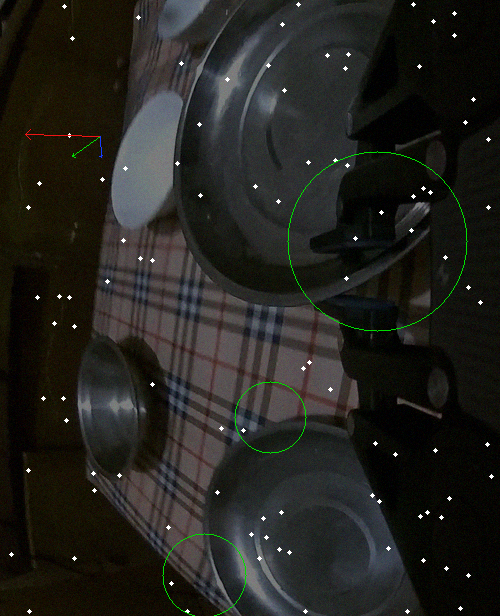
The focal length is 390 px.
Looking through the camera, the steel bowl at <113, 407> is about 442 mm away.
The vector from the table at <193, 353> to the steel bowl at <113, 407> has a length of 157 mm.
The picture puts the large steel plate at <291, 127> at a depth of 204 mm.
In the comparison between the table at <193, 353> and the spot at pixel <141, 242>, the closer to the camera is the table at <193, 353>.
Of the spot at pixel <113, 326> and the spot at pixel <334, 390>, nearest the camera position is the spot at pixel <334, 390>.
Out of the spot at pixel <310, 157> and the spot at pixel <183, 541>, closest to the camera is the spot at pixel <310, 157>.
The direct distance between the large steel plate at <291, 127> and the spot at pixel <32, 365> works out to 637 mm.
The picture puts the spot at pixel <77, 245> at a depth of 645 mm.
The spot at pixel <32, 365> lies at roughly 626 mm from the camera.
